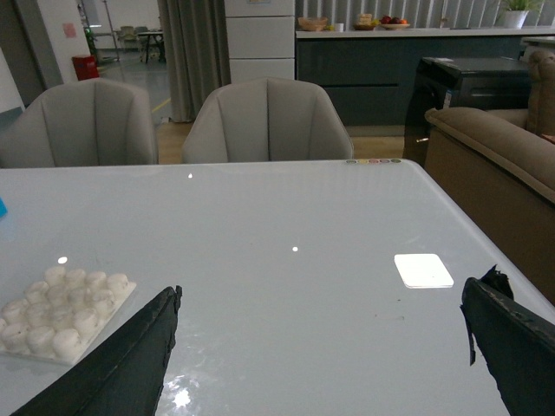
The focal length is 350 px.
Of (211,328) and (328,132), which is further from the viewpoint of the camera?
(328,132)

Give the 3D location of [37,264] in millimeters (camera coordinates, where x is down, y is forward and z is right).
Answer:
(83, 538, -378)

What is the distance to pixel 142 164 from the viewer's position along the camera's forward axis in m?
0.973

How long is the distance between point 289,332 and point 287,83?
79.7 cm

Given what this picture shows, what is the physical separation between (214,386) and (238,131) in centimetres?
78.8

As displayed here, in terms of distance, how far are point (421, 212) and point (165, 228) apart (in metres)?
0.480

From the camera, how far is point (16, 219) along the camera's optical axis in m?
0.670

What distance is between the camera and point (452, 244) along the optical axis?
1.849 ft

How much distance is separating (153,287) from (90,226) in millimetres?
247

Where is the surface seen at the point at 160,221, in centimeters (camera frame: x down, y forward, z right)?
(1.8, 65.0, -22.1)

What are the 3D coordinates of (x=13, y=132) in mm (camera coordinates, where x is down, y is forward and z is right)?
(-241, 1029, -796)

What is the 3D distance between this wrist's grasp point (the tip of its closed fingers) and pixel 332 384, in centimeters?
30.3

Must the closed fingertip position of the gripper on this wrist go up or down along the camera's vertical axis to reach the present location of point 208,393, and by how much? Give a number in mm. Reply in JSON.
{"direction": "down", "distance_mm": 162}

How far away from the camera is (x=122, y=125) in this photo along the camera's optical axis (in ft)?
3.342

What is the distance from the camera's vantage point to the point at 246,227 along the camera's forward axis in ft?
2.048

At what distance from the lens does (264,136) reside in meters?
1.044

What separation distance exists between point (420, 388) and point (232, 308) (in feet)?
0.764

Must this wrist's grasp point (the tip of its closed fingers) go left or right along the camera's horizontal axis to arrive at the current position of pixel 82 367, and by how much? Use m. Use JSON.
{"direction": "left", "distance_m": 0.047}

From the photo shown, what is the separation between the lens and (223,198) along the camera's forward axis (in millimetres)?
726

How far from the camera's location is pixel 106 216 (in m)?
0.672

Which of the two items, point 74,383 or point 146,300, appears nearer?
point 74,383

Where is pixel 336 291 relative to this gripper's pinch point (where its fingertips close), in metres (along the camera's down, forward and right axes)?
(0.087, 0.373, 0.073)

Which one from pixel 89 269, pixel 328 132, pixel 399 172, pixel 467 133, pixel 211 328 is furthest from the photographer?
pixel 467 133

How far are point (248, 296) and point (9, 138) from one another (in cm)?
100.8

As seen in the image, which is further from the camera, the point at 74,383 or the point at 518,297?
the point at 518,297

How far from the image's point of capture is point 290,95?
100.4 cm

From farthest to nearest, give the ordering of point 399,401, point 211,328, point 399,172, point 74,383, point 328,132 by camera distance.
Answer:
point 328,132
point 399,172
point 211,328
point 399,401
point 74,383
